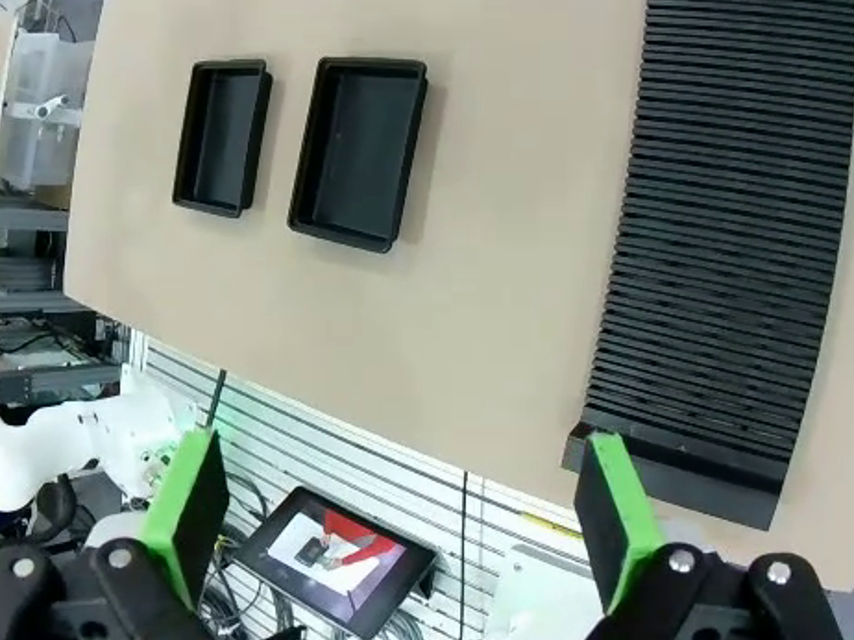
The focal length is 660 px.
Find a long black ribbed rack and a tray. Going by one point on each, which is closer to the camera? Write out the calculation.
Long black ribbed rack: at (714, 317), depth ≈ 46.3 cm
Tray: at (365, 100), depth ≈ 68.9 cm
Comparison: 46.3 < 68.9
Closer to the camera: long black ribbed rack
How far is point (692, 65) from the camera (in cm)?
47.1
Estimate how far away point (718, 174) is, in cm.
46.1
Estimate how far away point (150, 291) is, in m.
0.917
